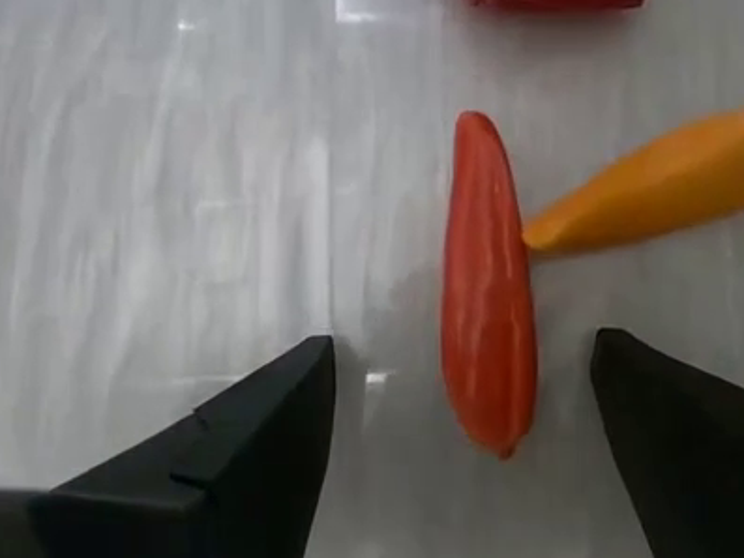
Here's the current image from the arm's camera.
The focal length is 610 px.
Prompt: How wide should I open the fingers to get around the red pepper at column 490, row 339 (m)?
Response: 0.013 m

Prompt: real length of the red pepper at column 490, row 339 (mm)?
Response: 56 mm

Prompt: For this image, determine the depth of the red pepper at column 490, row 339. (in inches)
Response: 3.7 in

